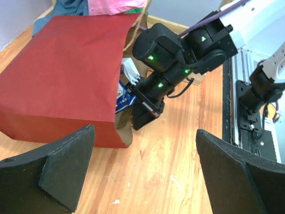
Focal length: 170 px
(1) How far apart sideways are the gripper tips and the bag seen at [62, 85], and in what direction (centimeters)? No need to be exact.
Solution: left by 14
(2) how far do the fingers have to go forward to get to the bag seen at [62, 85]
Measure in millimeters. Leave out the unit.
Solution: 136
